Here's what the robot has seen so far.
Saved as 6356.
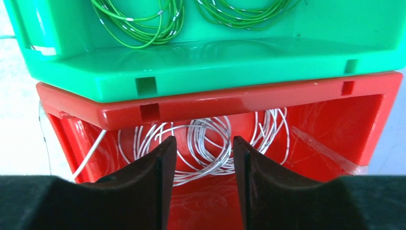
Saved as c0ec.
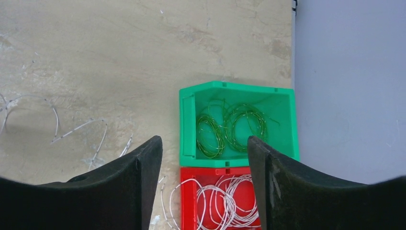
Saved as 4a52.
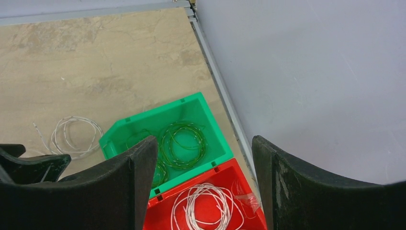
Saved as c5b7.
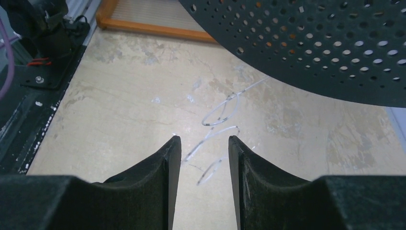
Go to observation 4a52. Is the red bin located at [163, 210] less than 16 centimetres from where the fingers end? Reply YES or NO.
NO
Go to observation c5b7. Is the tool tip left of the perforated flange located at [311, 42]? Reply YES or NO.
YES
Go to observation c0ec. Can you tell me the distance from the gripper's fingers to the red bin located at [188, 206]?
18.7 centimetres
